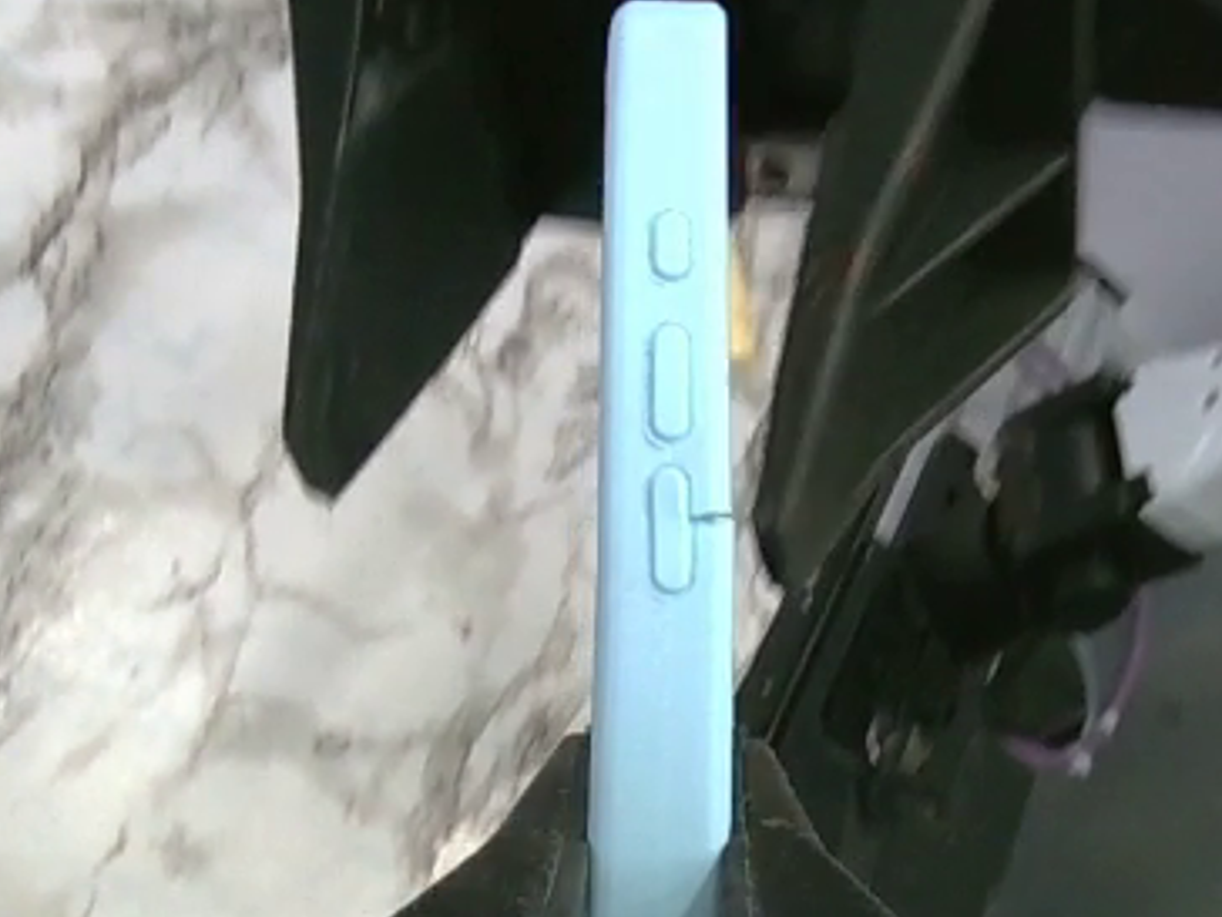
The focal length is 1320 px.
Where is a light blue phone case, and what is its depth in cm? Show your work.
Location: (663, 690)
Opposite edges: (595, 696), (729, 698)
Apparent size = sqrt((729 - 595)^2 + (698 - 696)^2) = 134 px
Physical size: about 1.1 cm
Distance = focal length * physical size / apparent size = 1320 * 1.1 / 134 = 10.8 cm
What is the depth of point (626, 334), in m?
0.121
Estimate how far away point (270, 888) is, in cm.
41.9
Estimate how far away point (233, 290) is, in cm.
49.1
